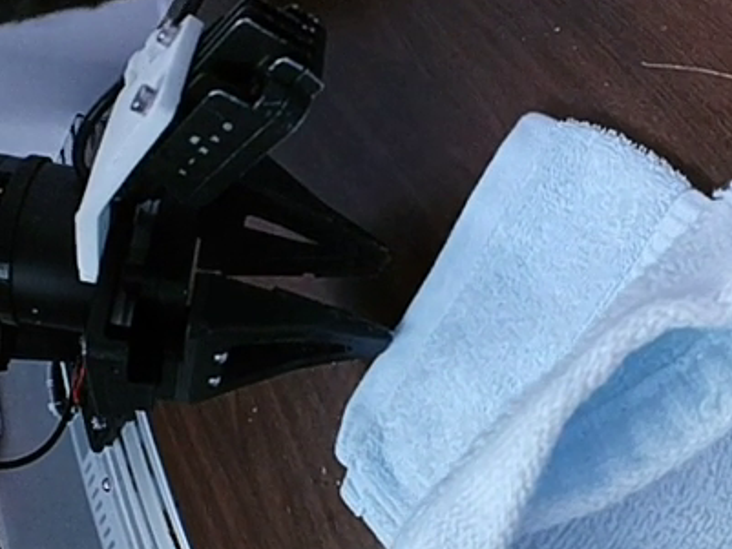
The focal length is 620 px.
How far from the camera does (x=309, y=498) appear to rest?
0.27 meters

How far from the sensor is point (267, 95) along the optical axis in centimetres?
12.8

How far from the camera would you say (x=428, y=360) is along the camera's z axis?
0.21 metres

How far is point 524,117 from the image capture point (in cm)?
19.5

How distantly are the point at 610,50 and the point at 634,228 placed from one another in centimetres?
6.6

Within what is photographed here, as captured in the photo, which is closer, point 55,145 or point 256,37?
point 256,37

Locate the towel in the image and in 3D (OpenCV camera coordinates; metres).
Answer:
(679, 460), at (0.080, 0.048, 0.140)

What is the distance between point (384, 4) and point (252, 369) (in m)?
0.17

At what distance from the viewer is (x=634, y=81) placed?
7.14 inches

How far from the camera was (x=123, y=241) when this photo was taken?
17.7 centimetres

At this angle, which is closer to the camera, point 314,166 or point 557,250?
point 557,250

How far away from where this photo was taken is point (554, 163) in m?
0.19

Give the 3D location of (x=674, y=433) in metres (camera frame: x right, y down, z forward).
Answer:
(0.080, 0.041, 0.144)

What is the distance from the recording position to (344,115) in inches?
10.87

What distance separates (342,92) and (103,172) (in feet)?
0.52

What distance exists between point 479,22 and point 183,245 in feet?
0.46

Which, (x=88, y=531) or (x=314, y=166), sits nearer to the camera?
(x=314, y=166)

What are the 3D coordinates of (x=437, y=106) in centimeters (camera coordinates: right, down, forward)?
(2.8, -6.7, 23.9)
